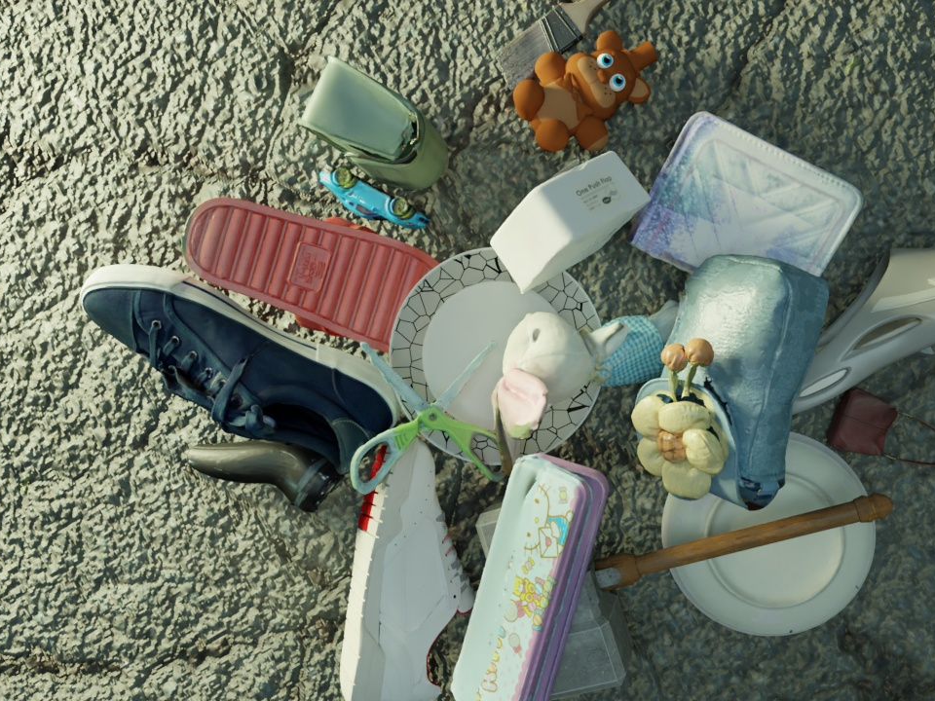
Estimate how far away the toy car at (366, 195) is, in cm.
79.1
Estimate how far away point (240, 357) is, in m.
0.69
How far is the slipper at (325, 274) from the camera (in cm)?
79.1
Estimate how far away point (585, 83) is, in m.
0.73
